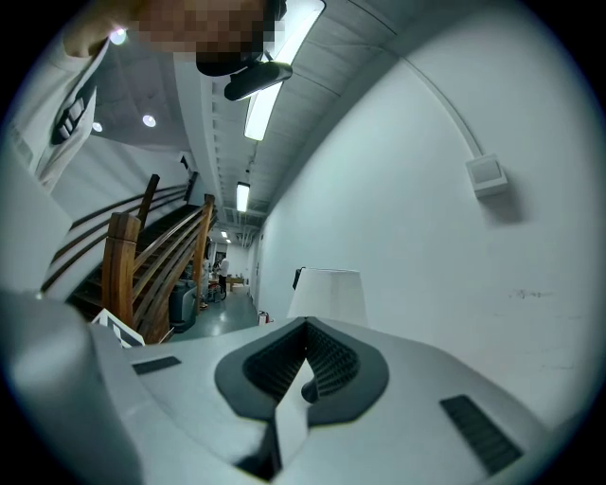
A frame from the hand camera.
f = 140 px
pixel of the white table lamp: (326,295)
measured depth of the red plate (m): not in view
